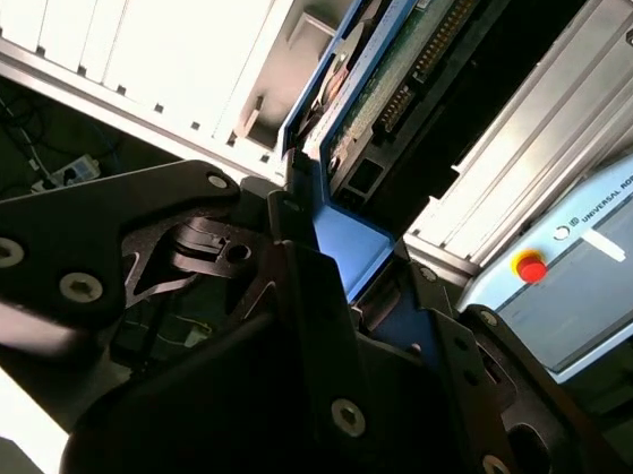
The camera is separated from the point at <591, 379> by 195 centimeters.
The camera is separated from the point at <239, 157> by 48 centimeters.
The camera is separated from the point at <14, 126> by 129 centimeters.
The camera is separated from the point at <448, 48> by 11 centimeters.
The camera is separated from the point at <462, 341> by 10 centimeters.
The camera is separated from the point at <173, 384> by 7 centimeters.
